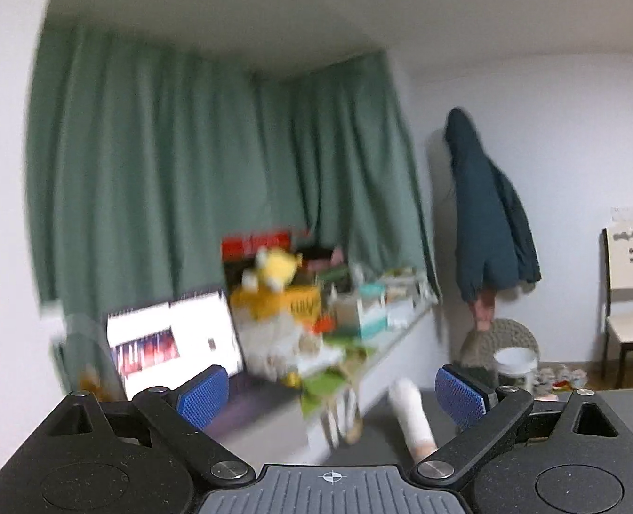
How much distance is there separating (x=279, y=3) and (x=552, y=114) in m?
1.599

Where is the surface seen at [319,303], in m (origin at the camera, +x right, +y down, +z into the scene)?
(0.013, 0.185, 1.397)

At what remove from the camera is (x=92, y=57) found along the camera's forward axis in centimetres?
88.0

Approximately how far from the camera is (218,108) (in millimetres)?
1349

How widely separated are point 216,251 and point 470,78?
181.6 cm

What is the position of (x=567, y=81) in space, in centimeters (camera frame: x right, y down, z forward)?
(147.3, -109.7, 151.9)

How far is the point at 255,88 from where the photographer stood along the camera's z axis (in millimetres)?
1641

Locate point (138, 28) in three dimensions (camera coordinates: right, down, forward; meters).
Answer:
(-0.689, -0.891, 1.021)

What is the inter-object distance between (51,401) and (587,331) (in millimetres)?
2354

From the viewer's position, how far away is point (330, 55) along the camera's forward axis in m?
1.630

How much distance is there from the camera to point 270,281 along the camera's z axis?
4.319 ft

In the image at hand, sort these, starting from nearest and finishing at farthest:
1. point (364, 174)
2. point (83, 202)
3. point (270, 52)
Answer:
point (83, 202) < point (270, 52) < point (364, 174)

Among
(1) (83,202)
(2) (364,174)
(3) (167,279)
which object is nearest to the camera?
(1) (83,202)

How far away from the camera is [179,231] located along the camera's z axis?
1.120m

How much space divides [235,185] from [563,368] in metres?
2.099

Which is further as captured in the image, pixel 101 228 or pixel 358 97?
pixel 358 97

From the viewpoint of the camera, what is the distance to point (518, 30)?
1.350 metres

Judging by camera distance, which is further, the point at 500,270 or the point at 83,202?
the point at 500,270

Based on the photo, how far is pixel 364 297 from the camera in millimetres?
1315

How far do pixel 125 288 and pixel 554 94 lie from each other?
7.680ft

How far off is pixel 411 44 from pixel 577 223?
1.352 metres

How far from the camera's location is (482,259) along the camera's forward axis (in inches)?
60.07

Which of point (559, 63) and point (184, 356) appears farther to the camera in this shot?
point (559, 63)
